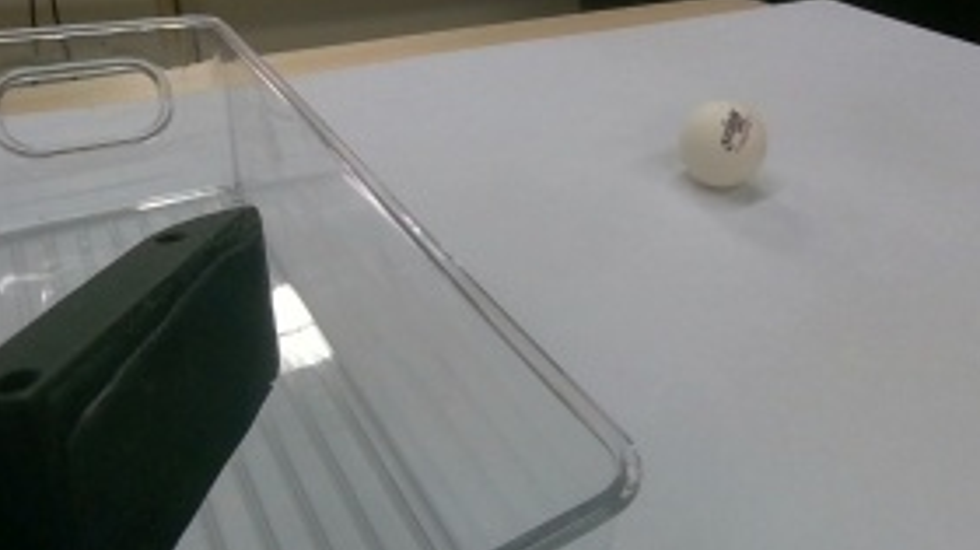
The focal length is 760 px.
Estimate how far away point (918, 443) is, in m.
0.224
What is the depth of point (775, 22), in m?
0.609
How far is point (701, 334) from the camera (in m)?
0.260
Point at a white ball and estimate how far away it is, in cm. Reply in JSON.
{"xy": [722, 138], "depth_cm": 32.9}
